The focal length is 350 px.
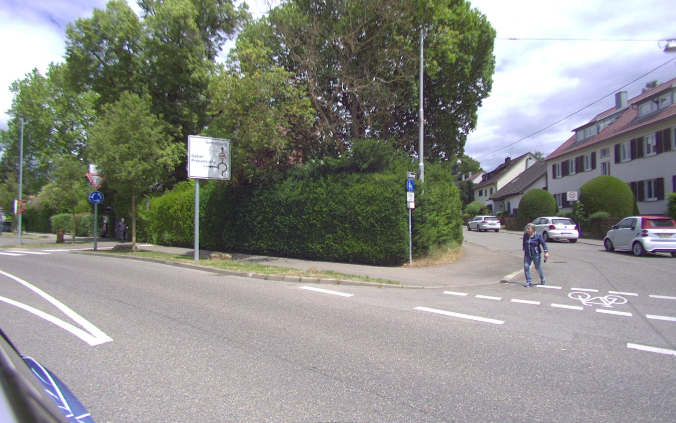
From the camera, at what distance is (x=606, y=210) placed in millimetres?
21048

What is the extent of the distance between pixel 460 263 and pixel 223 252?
10.9 m

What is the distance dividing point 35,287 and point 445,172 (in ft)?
46.1

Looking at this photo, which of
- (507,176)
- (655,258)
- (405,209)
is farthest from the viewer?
(507,176)

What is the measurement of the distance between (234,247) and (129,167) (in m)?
5.68

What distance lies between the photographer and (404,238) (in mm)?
11462

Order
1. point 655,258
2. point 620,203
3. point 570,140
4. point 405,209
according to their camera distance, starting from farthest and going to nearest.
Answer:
point 570,140 > point 620,203 > point 655,258 > point 405,209

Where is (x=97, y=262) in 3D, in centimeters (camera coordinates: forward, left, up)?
(1267, 849, -181)

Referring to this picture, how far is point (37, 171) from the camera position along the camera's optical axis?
5513 cm

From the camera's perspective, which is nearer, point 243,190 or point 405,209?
point 405,209

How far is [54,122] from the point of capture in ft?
149

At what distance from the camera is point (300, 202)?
46.5ft

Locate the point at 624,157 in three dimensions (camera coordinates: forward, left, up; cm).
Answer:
(2518, -2090, 365)

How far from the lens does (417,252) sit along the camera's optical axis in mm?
12026

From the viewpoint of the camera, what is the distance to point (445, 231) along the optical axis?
13.6m

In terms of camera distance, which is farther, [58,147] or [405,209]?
[58,147]

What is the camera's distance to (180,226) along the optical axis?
20792mm

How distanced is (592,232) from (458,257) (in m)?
14.5

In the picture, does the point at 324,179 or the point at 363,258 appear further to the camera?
the point at 324,179

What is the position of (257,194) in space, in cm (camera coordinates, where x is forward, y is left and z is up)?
(1620, 348, 70)

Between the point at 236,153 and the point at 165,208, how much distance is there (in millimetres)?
9487

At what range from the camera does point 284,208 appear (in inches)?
584

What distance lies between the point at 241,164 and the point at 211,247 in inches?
203
